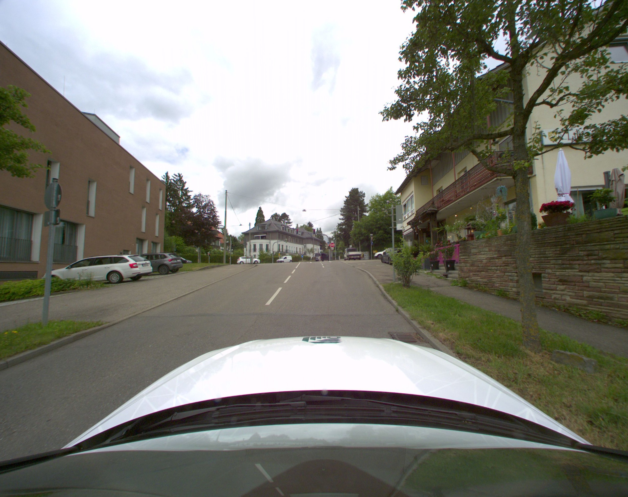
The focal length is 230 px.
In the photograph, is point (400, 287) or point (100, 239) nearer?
point (400, 287)

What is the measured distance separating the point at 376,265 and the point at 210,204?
1835 cm

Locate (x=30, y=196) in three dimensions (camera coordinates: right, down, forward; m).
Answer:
(-14.87, -2.57, 12.15)

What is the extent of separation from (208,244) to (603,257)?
27624mm

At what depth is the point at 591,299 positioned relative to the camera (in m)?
4.94

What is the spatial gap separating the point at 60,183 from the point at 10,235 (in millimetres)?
11820

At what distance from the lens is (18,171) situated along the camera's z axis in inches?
168

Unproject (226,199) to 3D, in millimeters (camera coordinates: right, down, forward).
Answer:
(-12747, -6464, 32631)

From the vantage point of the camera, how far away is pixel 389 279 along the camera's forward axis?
1097cm

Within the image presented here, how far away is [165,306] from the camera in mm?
7057

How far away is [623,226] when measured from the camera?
14.6 ft

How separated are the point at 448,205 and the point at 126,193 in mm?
25700

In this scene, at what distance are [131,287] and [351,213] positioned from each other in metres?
46.0

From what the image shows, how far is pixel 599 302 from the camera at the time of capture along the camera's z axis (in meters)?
4.82

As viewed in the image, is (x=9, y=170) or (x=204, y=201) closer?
(x=9, y=170)

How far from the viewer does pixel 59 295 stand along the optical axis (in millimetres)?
9622

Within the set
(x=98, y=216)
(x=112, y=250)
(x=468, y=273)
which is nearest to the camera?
(x=468, y=273)

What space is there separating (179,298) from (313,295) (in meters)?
4.77

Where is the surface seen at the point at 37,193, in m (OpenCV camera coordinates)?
(-14.89, -2.79, 12.48)

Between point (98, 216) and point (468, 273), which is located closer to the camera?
point (468, 273)

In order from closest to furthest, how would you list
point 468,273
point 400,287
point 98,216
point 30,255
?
point 400,287, point 468,273, point 30,255, point 98,216

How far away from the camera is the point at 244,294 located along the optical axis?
8.74m

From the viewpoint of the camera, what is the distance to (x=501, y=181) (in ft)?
32.7
